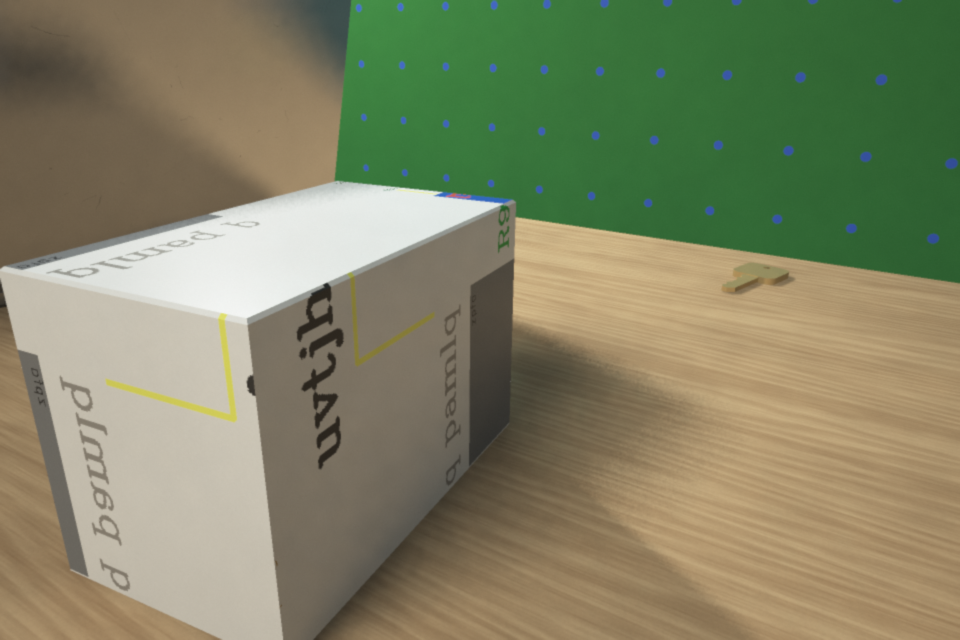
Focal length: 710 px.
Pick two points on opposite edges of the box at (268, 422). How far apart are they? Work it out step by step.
True size: about 12.6 cm
Edge pixels: (48, 476), (510, 365)
Size in the image = sqrt((510 - 48)^2 + (476 - 365)^2) = 475 px
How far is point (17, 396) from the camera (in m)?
0.25
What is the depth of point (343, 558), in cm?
15.5
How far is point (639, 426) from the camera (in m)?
0.24
